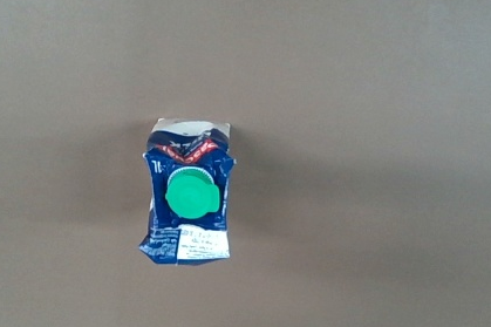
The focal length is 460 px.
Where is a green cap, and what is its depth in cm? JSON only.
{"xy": [192, 195], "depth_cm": 29.2}
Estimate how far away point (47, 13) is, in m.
0.439
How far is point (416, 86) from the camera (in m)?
0.462
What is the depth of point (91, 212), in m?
0.498
